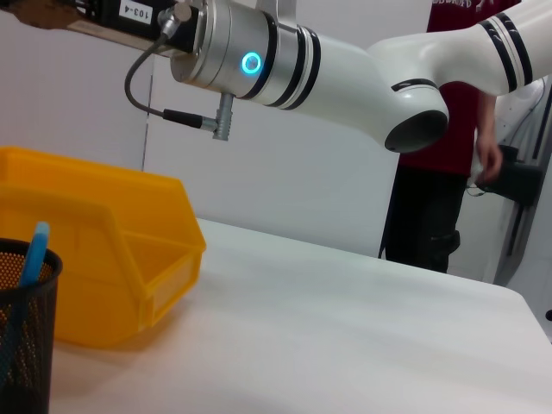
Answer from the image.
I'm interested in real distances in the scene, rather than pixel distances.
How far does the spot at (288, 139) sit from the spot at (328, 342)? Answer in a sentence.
The straight-line distance between the spot at (328, 342) and the spot at (288, 139) is 15.5 inches.
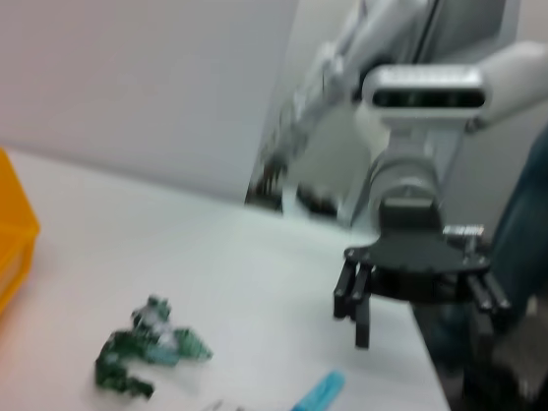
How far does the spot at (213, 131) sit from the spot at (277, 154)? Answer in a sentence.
The straight-line distance between the spot at (277, 154) and the spot at (213, 131) is 52.7 inches.
